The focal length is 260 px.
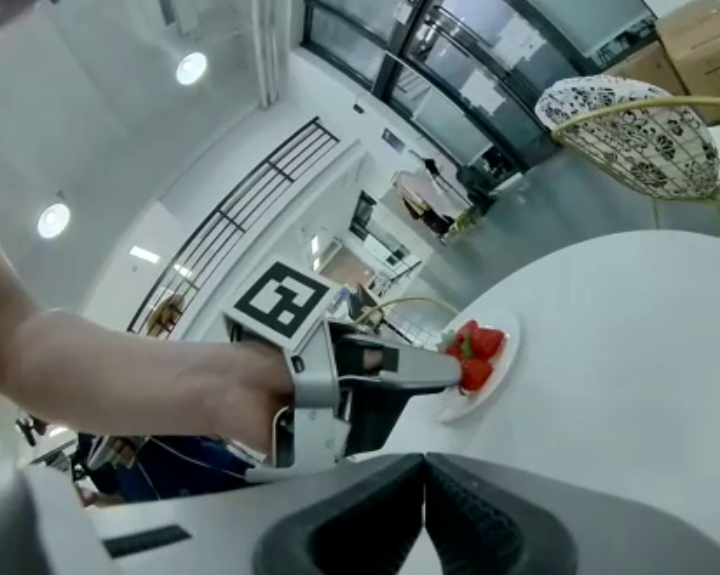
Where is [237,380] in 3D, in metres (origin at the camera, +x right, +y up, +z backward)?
(-0.083, -0.058, -0.168)

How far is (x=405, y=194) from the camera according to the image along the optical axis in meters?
4.352

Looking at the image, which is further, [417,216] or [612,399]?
[417,216]

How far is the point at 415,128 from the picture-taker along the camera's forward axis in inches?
161.84

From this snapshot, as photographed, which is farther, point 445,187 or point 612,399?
point 445,187

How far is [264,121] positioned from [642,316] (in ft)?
20.383

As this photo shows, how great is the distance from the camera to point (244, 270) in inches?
181.88

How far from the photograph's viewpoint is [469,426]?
0.710 ft

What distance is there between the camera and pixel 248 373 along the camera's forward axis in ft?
0.552

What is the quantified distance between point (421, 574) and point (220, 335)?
504.7 cm

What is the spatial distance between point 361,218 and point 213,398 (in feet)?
18.416

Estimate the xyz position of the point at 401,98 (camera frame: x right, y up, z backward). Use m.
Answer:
(0.510, 3.050, -3.880)

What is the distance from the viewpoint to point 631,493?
6.1 centimetres

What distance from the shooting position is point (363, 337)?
200 millimetres

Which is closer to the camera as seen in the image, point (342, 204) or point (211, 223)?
point (211, 223)

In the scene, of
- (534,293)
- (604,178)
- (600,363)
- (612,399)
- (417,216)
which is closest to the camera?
(612,399)

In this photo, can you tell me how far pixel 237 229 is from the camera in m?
4.687

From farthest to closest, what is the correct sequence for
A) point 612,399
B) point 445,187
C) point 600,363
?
point 445,187, point 600,363, point 612,399

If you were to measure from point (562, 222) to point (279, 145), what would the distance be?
4941 millimetres

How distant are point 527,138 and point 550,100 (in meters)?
3.475

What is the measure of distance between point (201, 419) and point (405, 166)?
5038 mm

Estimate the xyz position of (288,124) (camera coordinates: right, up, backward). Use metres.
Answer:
(-1.491, 3.167, -5.011)

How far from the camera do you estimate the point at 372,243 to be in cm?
548.0
